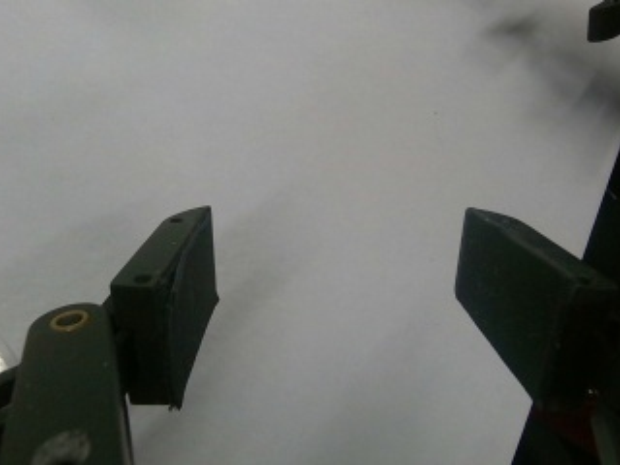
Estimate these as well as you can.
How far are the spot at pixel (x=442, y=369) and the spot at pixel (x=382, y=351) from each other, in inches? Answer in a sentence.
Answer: Measured in 3D, the distance from the spot at pixel (x=442, y=369) to the spot at pixel (x=382, y=351) is 1.1 in.
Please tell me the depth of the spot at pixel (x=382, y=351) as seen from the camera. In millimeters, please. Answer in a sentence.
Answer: The range from the camera to the spot at pixel (x=382, y=351) is 161 mm.
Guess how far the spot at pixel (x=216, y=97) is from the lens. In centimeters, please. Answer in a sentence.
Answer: Looking through the camera, the spot at pixel (x=216, y=97) is about 18.5 cm away.
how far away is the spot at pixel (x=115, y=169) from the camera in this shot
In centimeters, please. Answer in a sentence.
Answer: The camera is separated from the spot at pixel (x=115, y=169) by 15.1 cm.
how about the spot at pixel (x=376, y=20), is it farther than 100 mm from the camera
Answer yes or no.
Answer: yes
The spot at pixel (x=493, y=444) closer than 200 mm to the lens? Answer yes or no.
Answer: yes
